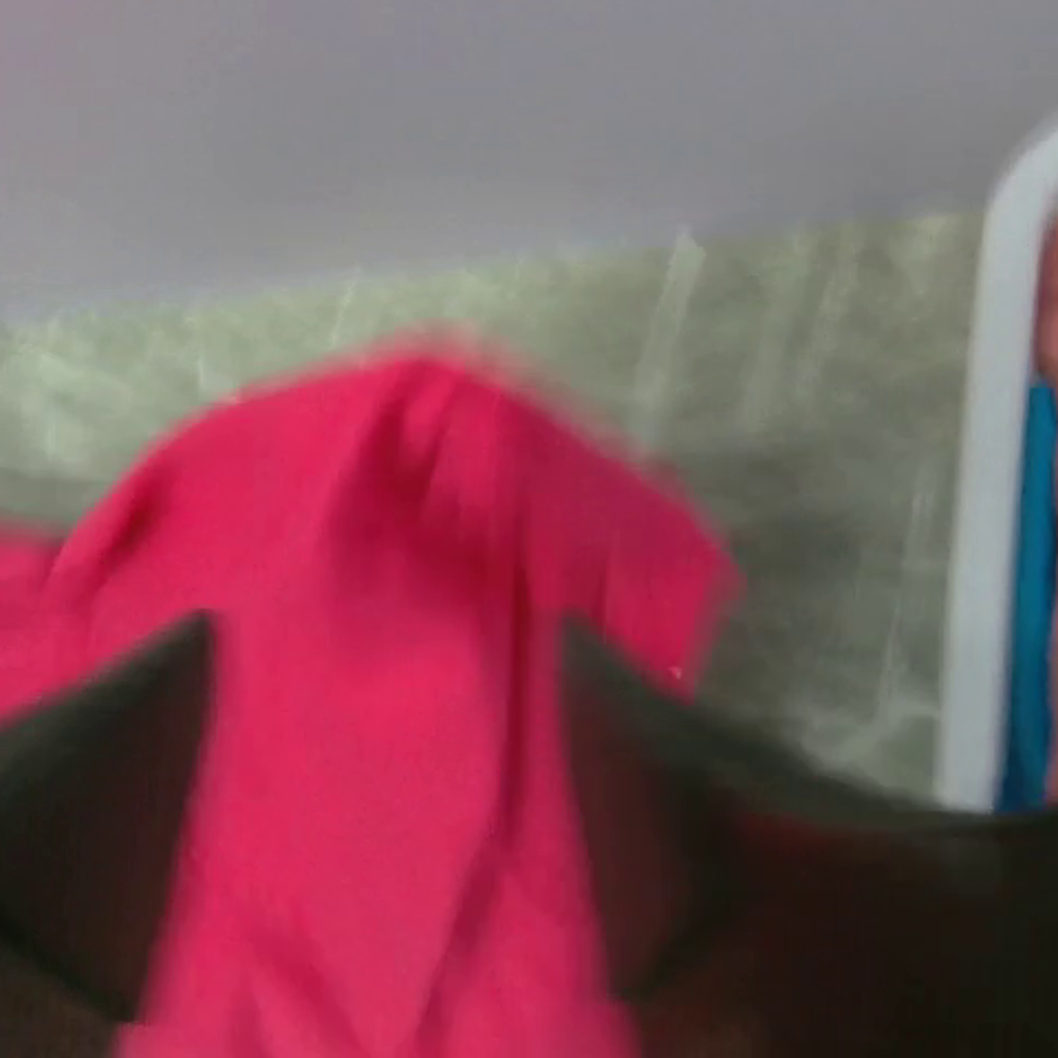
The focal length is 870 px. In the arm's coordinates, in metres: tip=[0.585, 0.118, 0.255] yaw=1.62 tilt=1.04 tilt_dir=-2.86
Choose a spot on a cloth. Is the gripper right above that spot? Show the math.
Cloth: pixel (1028, 717)
Going straight down, the gripper lands at: (605, 630)
Gap right in the image: about 0.125 m
Gap up in the image: about -0.022 m
Image right, in the arm's axes = (cos(yaw), sin(yaw)) = (cos(1.62), sin(1.62)) = (-0.049, 0.999)
Image up, in the arm's axes = (-sin(yaw), cos(yaw)) = (-0.999, -0.049)
Move = gap right * image right + gap up * image up = 0.125 * (-0.049, 0.999) + (-0.022) * (-0.999, -0.049) = (0.016, 0.126) m
Target = tip + move = (0.585, 0.118) + (0.016, 0.126) = (0.601, 0.244) m
Length of the move = sqrt(0.016^2 + 0.126^2) = 0.127 m
Lined up (within 0.02 m)? 0.127 >= 0.02, so no
